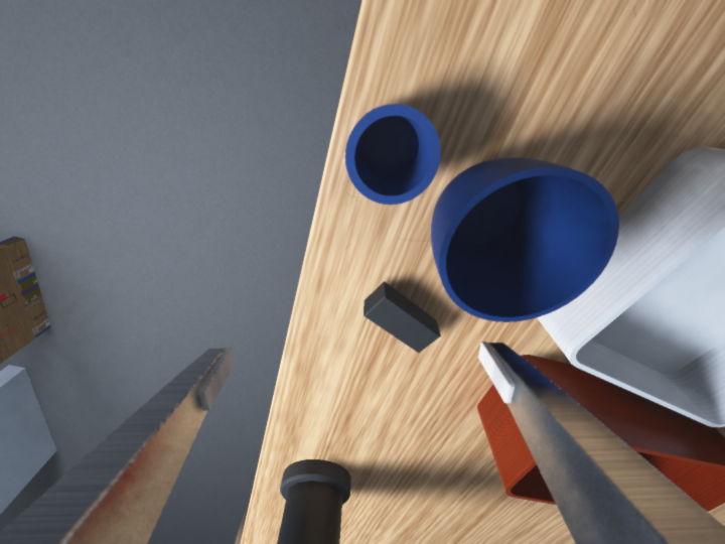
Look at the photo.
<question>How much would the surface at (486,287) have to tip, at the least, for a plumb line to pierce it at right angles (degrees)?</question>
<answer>84</answer>
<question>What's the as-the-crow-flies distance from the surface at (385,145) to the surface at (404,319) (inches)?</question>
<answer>5.0</answer>
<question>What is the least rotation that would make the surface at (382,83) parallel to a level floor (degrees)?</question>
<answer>0</answer>
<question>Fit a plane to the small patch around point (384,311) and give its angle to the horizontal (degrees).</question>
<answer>0</answer>
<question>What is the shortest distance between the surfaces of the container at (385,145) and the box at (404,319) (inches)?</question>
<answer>3.0</answer>
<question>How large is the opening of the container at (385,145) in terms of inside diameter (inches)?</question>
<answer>1.5</answer>
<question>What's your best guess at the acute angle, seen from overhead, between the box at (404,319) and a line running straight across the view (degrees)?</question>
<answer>40</answer>
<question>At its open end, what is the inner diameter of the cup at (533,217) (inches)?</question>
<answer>3.0</answer>
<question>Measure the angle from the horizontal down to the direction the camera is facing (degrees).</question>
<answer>60</answer>
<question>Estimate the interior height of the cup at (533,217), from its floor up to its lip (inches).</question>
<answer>2.7</answer>
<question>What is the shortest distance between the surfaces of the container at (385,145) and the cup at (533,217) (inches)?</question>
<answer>0.4</answer>
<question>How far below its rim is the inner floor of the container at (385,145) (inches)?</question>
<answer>1.5</answer>
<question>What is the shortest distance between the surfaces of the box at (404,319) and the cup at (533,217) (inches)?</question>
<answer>2.0</answer>
